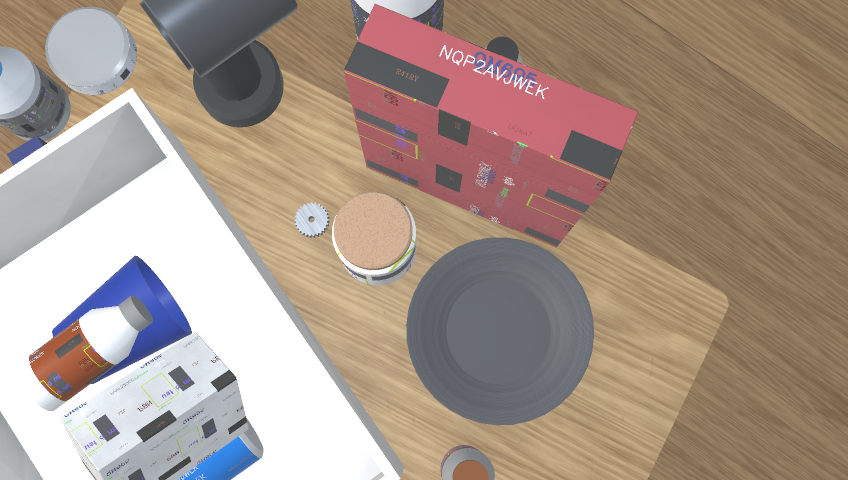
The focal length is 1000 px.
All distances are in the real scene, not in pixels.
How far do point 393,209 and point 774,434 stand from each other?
1.424 feet

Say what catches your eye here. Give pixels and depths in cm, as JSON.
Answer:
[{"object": "plate", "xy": [500, 331], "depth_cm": 98.9}, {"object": "can", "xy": [91, 50], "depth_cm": 100.5}]

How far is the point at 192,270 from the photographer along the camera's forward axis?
1.000 m

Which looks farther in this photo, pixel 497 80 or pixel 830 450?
pixel 830 450

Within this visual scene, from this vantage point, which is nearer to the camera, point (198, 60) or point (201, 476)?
point (198, 60)

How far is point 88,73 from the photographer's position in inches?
39.42

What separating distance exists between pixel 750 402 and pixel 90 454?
0.614 m

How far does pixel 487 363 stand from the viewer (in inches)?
38.73

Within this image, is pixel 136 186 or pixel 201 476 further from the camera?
pixel 136 186

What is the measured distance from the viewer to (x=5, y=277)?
99.9 cm

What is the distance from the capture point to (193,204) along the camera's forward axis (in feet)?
3.319

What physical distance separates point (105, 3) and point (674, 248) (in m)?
0.641

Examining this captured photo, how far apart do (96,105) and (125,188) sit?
3.74 inches

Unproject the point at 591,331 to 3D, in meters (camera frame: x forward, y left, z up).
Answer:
(0.969, -0.162, -0.088)

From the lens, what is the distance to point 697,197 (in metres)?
1.016

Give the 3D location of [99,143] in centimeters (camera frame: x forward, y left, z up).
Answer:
(89.2, 28.9, 8.6)

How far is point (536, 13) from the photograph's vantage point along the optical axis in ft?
3.441

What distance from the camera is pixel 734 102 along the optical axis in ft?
3.388
